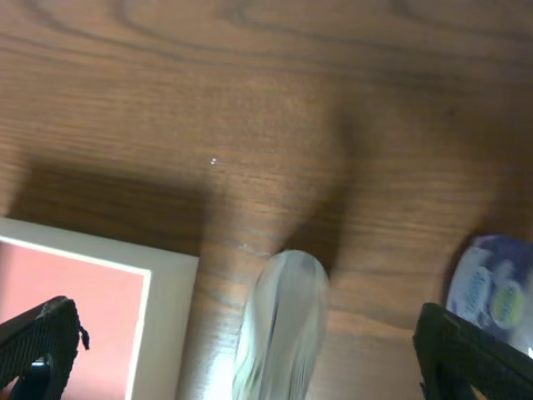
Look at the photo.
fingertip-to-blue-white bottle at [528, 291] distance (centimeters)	15.0
